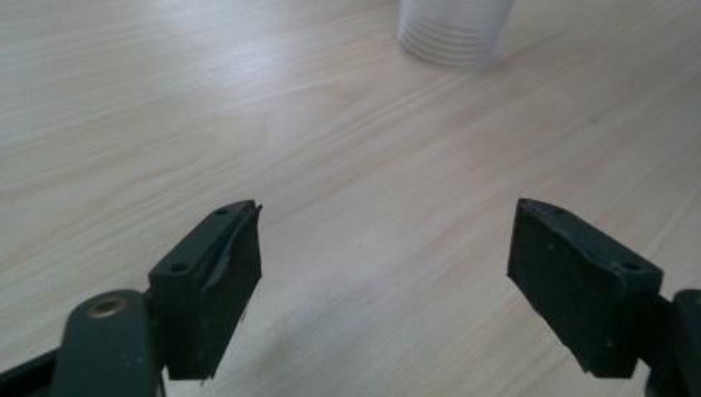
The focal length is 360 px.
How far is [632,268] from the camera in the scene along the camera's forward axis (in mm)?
66

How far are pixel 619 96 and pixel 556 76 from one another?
0.139ft

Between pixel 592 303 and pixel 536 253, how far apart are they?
0.019 meters

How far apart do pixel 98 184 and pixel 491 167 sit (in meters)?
0.192

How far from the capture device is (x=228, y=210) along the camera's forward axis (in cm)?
8.8

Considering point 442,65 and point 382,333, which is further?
point 442,65

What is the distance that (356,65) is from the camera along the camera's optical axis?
0.231 m

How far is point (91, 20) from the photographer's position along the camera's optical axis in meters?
0.232

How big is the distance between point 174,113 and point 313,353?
0.472 feet

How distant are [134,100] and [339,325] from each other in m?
0.163

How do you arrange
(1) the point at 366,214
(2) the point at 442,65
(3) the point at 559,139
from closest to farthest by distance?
1. (1) the point at 366,214
2. (3) the point at 559,139
3. (2) the point at 442,65

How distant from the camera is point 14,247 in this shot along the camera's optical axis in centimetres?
14.2

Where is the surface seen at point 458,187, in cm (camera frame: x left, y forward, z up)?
(-5.4, 18.0, 0.6)

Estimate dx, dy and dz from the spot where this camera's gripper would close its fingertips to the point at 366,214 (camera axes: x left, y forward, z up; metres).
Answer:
(0.002, 0.053, 0.000)

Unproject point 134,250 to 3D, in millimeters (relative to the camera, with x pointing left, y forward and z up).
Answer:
(88, 146, -21)

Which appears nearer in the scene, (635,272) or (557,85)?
(635,272)

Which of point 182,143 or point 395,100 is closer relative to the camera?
point 182,143

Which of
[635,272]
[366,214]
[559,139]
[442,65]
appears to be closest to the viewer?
[635,272]

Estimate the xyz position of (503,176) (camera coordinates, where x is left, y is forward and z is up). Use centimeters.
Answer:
(-8.0, 18.8, 1.2)

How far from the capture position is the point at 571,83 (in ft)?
0.800

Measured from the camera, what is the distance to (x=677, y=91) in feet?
0.822

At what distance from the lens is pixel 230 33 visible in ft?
0.781

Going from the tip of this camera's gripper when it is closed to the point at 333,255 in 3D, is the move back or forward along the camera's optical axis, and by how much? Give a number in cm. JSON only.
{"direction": "forward", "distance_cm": 3.9}

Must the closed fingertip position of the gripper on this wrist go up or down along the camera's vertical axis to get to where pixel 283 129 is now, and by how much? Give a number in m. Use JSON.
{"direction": "up", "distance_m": 0.044}

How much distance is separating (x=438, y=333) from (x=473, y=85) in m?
0.163

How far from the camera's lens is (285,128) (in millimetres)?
193

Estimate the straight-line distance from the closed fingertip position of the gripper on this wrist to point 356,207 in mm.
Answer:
55
